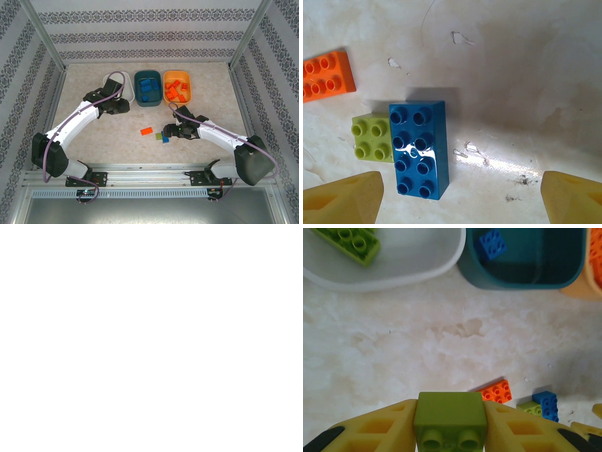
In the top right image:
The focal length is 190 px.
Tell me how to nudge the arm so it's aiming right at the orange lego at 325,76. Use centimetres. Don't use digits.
Ten centimetres left, three centimetres up

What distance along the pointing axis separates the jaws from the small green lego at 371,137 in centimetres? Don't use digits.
Four centimetres

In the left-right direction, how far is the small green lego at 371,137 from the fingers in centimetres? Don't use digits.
Six centimetres left

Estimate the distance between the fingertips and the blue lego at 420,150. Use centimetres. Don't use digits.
Four centimetres

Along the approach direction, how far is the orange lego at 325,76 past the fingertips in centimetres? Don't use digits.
Eight centimetres

